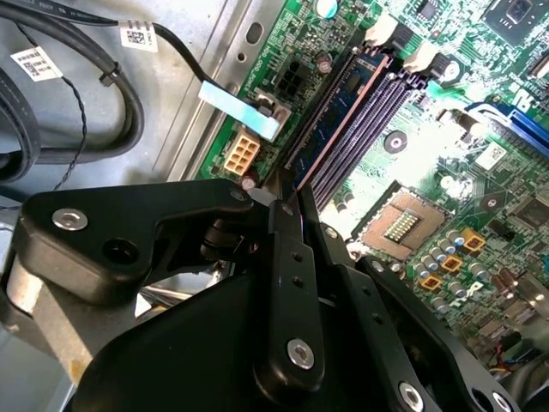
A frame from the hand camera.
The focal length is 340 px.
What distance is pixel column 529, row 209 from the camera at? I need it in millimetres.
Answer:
approximately 198mm
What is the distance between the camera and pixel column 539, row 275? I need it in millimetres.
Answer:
approximately 226mm
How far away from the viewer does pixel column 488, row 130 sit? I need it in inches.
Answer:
approximately 6.7in
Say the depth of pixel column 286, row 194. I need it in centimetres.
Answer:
approximately 13.8cm
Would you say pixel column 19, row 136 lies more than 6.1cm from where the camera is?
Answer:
yes
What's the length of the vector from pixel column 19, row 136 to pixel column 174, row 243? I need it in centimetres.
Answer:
approximately 9.7cm
